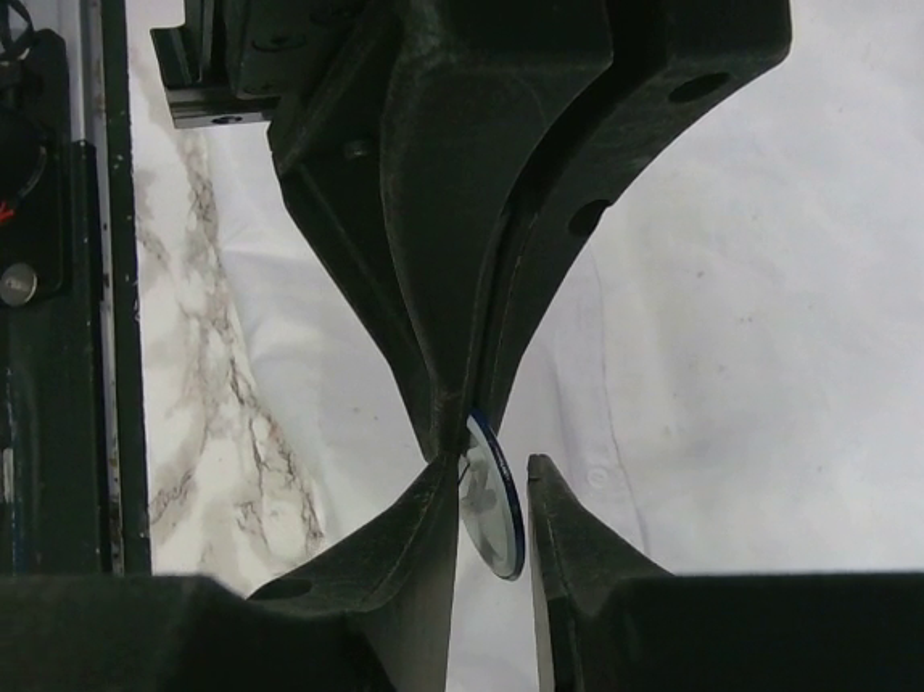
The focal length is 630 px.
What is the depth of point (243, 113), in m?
0.123
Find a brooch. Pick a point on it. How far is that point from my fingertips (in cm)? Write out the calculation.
Where the fingertips would meet: at (493, 470), depth ≈ 14.9 cm
Brooch: at (496, 519), depth ≈ 13.8 cm
Ahead = object depth - fingertip depth = 13.8 - 14.9 = -1.1 cm
Right of the fingertips ≈ 0.1 cm
Down from the fingertips ≈ 0.9 cm
Distance = √(ahead² + right² + down²) = √((-1.1)² + 0.1² + 0.9²) = 1.4 cm
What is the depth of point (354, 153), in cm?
11.7
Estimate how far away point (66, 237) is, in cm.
42.6
